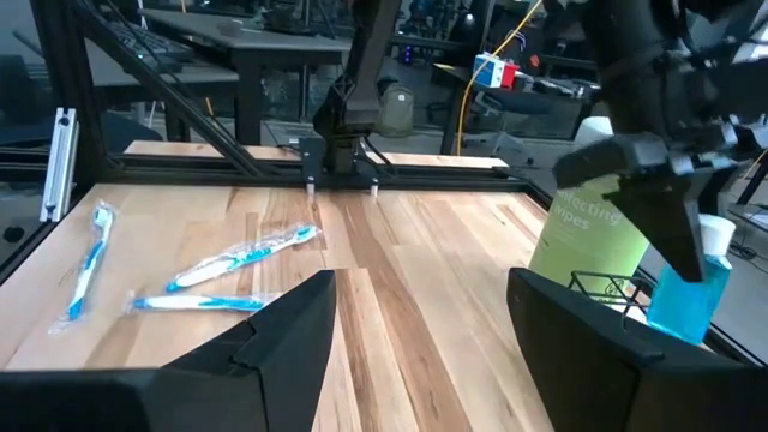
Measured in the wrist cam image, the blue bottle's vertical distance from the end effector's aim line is 9 cm down.
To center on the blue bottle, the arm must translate right.
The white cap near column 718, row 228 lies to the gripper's right.
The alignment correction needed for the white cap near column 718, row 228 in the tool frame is 21 cm right and 4 cm down.
